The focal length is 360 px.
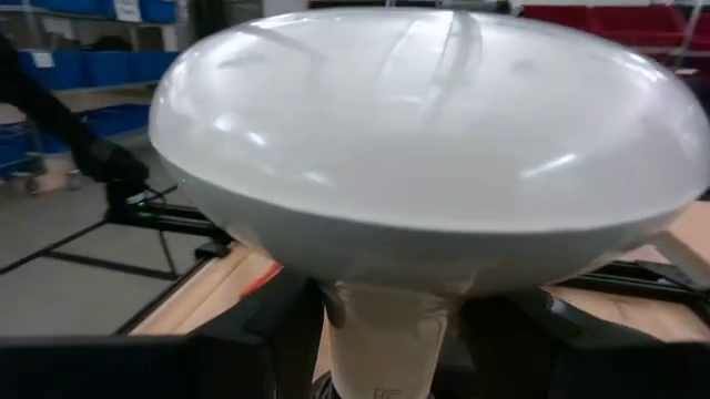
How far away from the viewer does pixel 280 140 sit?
0.200ft

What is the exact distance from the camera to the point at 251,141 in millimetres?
61

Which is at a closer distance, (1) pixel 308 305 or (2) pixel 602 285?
(1) pixel 308 305

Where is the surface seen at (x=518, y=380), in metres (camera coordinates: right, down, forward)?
(0.032, 0.036, 0.071)

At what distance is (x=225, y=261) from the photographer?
2.013 ft

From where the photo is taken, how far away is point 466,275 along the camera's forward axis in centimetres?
5.6

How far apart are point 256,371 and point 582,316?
5.8 centimetres

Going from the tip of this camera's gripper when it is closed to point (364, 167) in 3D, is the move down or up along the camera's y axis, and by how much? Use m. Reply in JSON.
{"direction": "up", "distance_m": 0.024}

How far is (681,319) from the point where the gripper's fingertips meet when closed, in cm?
59.6

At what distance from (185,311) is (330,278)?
1.661 feet

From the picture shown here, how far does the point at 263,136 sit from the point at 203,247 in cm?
63.3

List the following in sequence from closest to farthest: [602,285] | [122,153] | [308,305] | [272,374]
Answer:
[272,374] → [308,305] → [602,285] → [122,153]

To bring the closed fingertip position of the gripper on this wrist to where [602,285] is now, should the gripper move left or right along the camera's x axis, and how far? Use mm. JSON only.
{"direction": "right", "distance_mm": 363}

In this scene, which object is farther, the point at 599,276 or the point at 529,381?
the point at 599,276

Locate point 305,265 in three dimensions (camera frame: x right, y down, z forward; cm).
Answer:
(-0.9, 1.1, 6.1)

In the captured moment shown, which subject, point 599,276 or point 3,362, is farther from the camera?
point 599,276

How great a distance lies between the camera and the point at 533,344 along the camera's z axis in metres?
0.066

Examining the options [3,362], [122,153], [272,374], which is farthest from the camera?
[122,153]

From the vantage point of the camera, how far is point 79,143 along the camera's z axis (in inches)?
25.76

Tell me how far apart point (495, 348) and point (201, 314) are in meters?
0.489

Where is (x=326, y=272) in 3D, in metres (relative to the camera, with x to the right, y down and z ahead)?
(-0.005, 0.012, 0.061)

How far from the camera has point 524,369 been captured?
69 millimetres

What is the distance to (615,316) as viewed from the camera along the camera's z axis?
49.2cm

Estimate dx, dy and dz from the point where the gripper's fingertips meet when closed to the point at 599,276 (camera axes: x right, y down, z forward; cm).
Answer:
(36.8, 10.1, 44.6)

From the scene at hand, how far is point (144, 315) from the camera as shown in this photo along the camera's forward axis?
0.476 metres

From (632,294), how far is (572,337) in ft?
2.032
